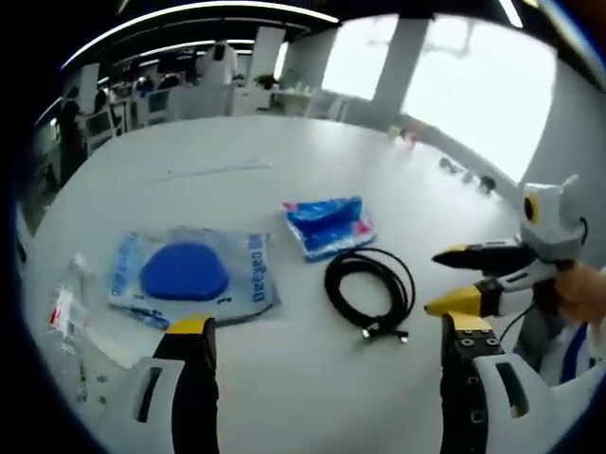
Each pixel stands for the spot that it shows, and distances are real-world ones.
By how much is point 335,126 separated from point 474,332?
103.1 cm

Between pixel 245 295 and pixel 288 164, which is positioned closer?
pixel 245 295

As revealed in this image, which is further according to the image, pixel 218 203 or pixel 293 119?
pixel 293 119

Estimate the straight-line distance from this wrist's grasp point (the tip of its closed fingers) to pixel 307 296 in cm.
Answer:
9.2

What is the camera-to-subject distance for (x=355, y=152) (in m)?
0.634

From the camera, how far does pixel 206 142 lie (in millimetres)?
478

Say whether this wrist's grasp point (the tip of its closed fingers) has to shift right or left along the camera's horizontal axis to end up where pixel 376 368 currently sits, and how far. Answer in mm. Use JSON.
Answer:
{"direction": "right", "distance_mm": 57}

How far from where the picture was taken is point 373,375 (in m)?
0.158

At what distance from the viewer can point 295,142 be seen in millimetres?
582

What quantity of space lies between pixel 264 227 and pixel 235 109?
2.925m

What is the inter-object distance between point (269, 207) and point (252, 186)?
0.229 feet

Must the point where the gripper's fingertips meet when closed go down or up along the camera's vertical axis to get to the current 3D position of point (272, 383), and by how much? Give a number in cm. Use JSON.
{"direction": "down", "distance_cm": 8.1}

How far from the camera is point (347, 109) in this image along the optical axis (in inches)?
100.31

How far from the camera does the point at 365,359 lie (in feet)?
0.558

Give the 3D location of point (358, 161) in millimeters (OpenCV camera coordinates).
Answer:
(108, -213, 570)

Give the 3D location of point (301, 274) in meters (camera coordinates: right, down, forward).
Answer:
(-0.025, 0.050, 0.234)

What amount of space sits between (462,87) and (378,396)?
9.238 ft

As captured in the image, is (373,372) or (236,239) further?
(236,239)

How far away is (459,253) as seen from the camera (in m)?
0.203

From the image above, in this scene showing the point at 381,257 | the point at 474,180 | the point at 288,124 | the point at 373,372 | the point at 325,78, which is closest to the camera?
the point at 373,372

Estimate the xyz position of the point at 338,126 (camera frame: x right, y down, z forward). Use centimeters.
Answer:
(8.3, -54.6, 93.0)

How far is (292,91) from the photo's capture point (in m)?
2.608

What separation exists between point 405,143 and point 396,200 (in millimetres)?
787

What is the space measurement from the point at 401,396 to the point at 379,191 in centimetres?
40.5

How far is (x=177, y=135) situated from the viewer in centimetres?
50.2

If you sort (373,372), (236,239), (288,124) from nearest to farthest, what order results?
(373,372), (236,239), (288,124)

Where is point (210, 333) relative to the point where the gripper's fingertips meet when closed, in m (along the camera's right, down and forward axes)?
(-0.059, 0.005, -0.036)
